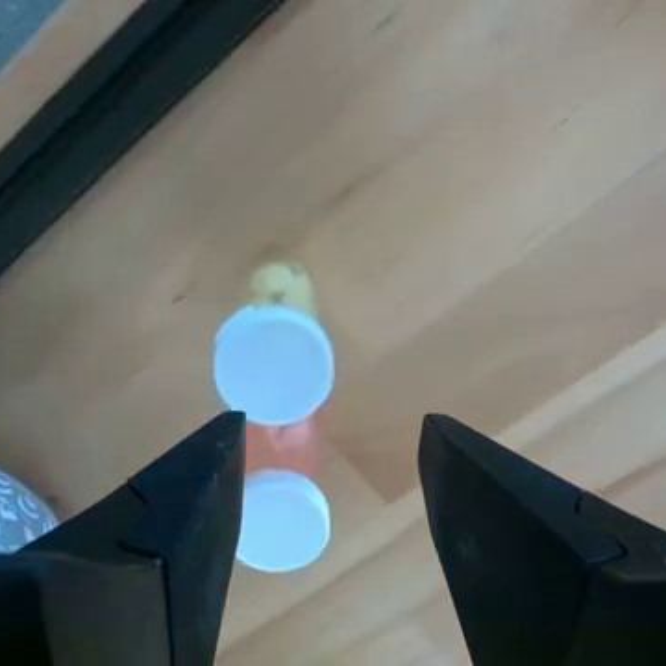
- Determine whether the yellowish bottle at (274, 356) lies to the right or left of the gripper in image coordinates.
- left
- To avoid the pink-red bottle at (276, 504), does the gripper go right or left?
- right
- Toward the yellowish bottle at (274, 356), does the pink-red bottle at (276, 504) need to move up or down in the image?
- up
